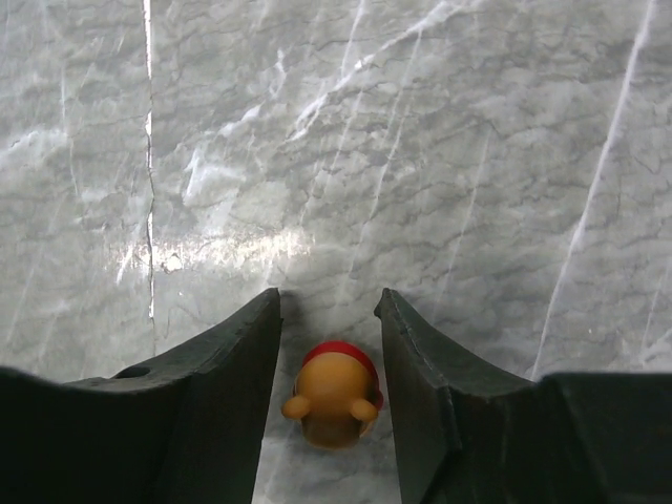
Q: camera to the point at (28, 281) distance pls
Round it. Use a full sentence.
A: Seen from the camera, the point at (28, 281) lies at a depth of 16 centimetres.
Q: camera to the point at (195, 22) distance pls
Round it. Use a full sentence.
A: Seen from the camera, the point at (195, 22) lies at a depth of 16 centimetres.
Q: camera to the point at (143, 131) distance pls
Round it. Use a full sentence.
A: Seen from the camera, the point at (143, 131) lies at a depth of 16 centimetres.
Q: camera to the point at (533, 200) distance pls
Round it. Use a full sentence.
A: Seen from the camera, the point at (533, 200) lies at a depth of 15 centimetres.
